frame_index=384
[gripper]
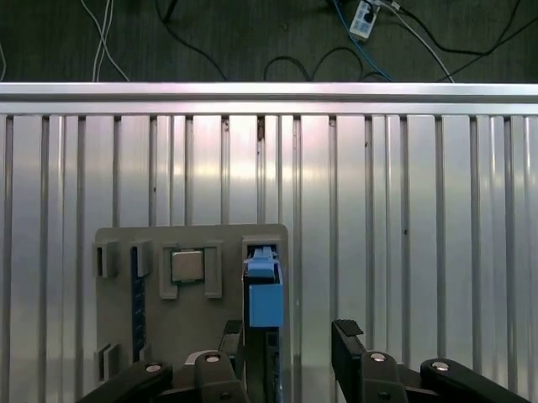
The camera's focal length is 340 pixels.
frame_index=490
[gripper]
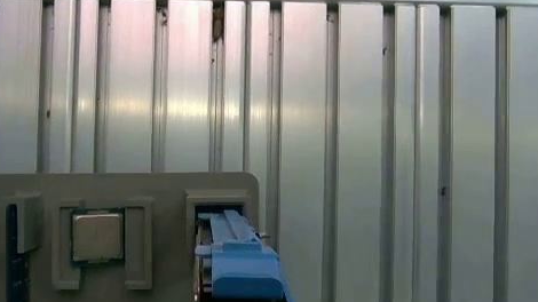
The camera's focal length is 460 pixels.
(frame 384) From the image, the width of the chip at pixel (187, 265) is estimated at 3.3 cm.
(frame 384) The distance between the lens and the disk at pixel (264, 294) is 20.6 cm.
